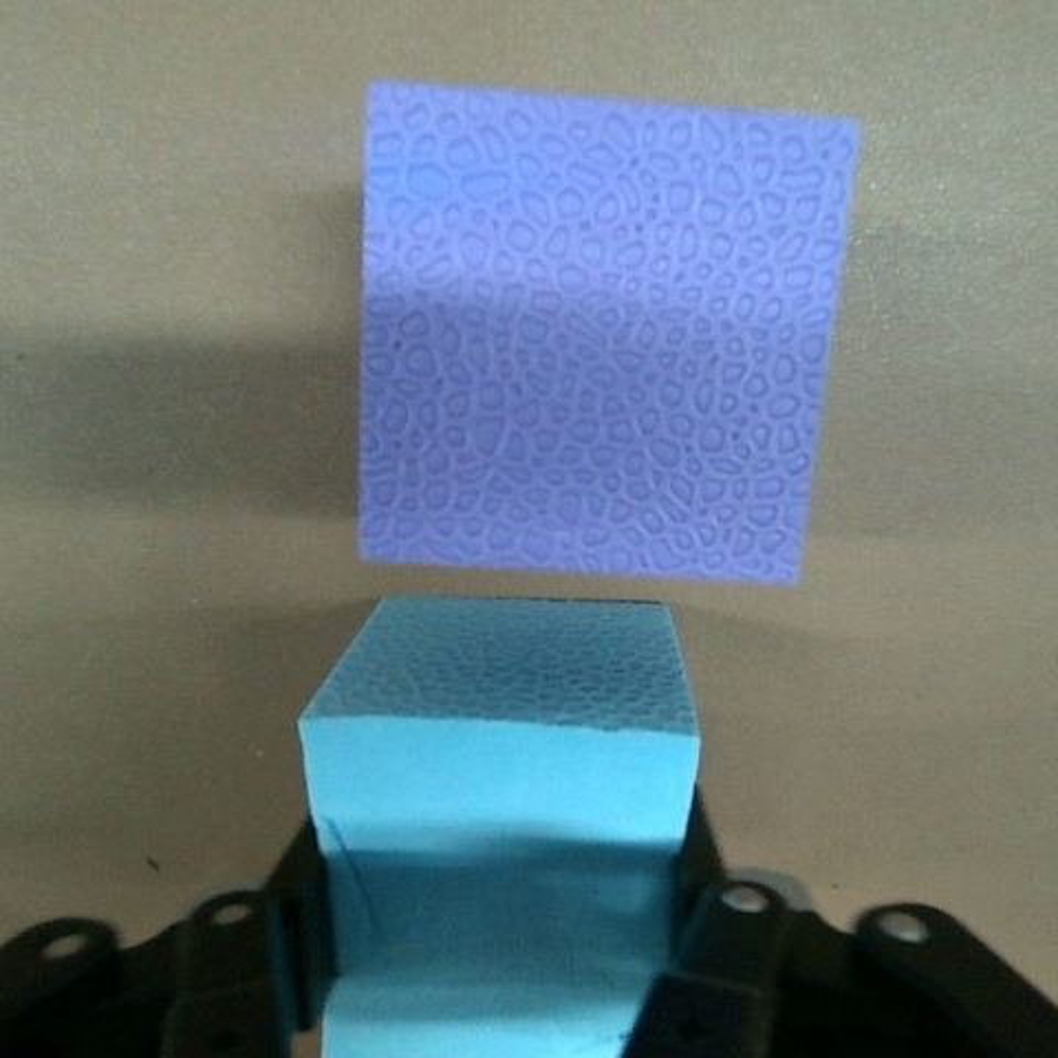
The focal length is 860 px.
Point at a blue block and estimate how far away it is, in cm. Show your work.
Position in the image: (503, 748)
Edge pixels: (316, 827), (684, 827)
Apparent span = 684 - 316 = 368 px
Actual span ~ 5.5 cm
Distance = focal length * actual span / apparent span = 860 * 5.5 / 368 = 12.9 cm
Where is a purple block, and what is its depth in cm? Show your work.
Position in the image: (600, 276)
Edge pixels: (585, 571), (614, 103)
Apparent span = sqrt((614 - 585)**2 + (571 - 103)**2) = 469 px
Actual span ~ 5.5 cm
Distance = focal length * actual span / apparent span = 860 * 5.5 / 469 = 10.1 cm
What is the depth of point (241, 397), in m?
0.16
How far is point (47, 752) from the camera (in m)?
0.18
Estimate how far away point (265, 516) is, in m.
0.17
